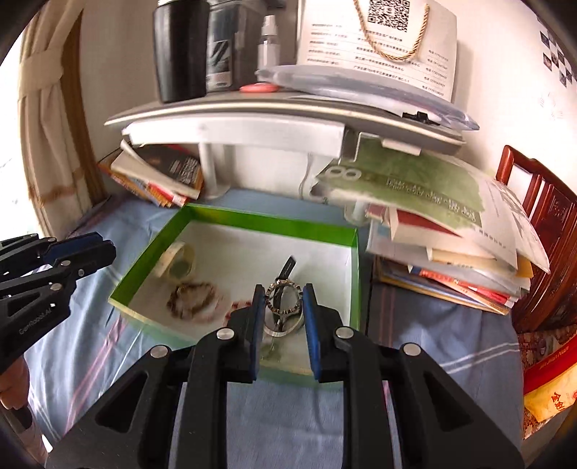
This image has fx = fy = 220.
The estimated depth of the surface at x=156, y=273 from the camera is two hundred fifty-four millimetres.
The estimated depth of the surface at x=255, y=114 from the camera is one hundred sixty-three millimetres.
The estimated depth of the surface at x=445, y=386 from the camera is forty-four millimetres.
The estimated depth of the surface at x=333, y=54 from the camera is two hundred thirty-three millimetres.
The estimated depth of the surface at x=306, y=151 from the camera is one hundred sixty-nine millimetres.
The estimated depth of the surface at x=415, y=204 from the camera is one hundred ninety-two millimetres.
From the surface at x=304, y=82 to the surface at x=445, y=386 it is two hundred forty-seven millimetres.
